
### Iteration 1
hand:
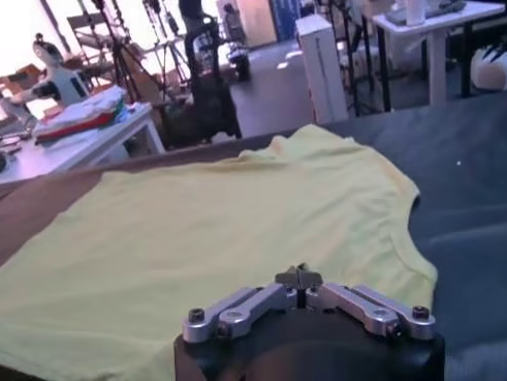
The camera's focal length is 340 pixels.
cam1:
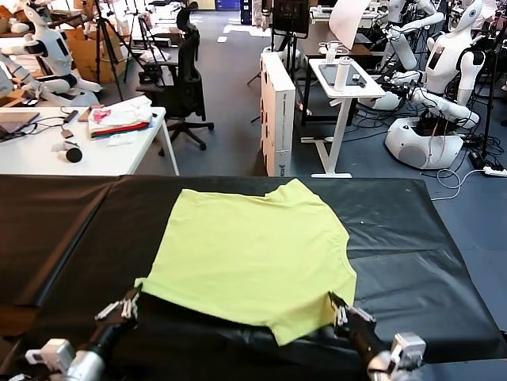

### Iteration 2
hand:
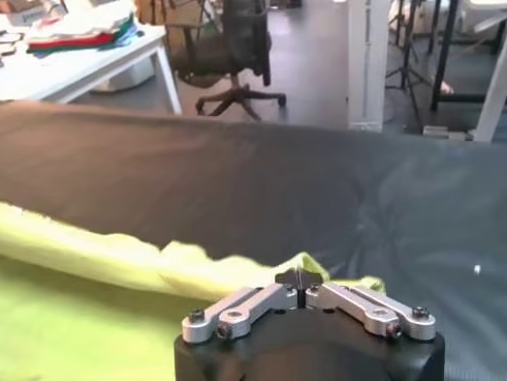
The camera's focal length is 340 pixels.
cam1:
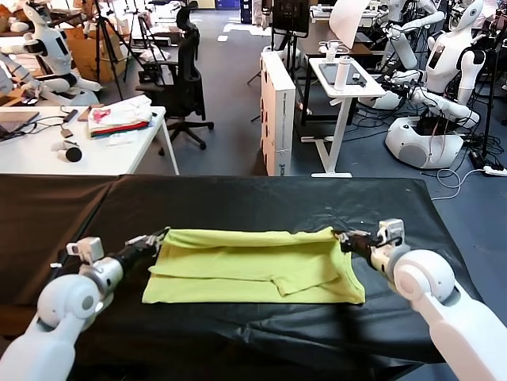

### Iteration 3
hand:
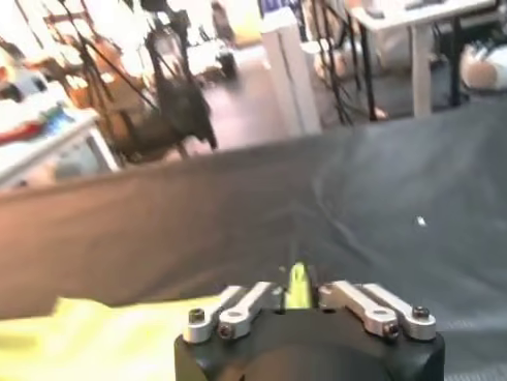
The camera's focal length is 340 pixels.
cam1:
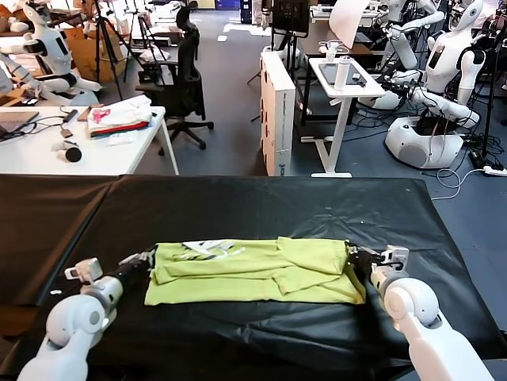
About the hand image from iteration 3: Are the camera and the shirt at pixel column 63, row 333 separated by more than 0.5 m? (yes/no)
No
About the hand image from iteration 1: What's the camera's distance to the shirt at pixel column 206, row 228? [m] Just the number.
0.465
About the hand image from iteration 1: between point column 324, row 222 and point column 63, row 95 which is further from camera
point column 63, row 95
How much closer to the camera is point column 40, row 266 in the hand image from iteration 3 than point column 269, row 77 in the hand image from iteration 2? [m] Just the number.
1.644
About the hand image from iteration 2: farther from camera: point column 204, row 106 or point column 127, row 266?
point column 204, row 106
